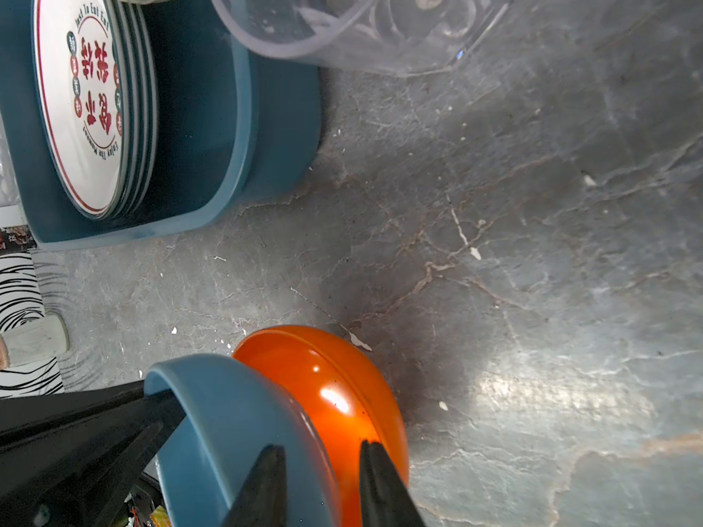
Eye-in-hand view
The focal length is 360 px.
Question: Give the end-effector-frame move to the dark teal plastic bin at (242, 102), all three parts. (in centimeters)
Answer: left: 2.7, up: 7.6 and forward: 8.3

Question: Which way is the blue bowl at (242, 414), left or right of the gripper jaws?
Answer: left

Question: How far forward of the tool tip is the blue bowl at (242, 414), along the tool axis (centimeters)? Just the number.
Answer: 2.5

